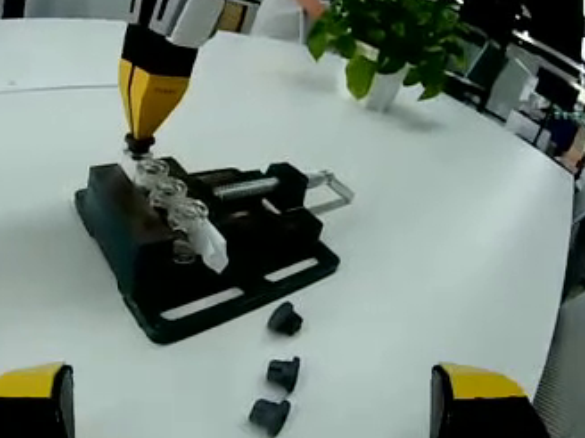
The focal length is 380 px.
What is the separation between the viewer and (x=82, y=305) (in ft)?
0.582

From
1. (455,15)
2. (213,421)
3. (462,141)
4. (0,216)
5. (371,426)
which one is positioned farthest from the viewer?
(462,141)

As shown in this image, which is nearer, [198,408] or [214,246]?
[198,408]

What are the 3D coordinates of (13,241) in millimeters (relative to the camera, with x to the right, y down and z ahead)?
(-174, 15, 190)

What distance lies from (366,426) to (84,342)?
0.151 meters

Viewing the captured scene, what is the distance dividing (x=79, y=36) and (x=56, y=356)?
0.793 m

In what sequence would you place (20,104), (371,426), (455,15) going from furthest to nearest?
1. (455,15)
2. (20,104)
3. (371,426)

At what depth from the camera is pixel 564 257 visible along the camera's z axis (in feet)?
1.704

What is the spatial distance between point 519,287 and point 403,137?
0.414 meters

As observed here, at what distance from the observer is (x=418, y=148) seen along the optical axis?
0.684 m

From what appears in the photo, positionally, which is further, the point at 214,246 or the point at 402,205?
the point at 402,205

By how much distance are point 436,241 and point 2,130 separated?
1.523 feet

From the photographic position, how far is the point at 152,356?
0.170 metres

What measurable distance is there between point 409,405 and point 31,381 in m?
0.195

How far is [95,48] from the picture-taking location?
61.1cm

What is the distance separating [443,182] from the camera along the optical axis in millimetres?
563

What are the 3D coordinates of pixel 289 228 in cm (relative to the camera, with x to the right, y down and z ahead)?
(-0.2, 0.7, 25.9)

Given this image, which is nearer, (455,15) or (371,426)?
(371,426)

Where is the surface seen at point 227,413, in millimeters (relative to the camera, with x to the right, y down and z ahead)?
(-28, 92, 159)

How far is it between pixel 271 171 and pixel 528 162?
118.2 centimetres

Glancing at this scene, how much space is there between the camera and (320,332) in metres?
0.225

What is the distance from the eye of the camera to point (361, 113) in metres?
0.768

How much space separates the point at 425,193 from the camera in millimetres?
493
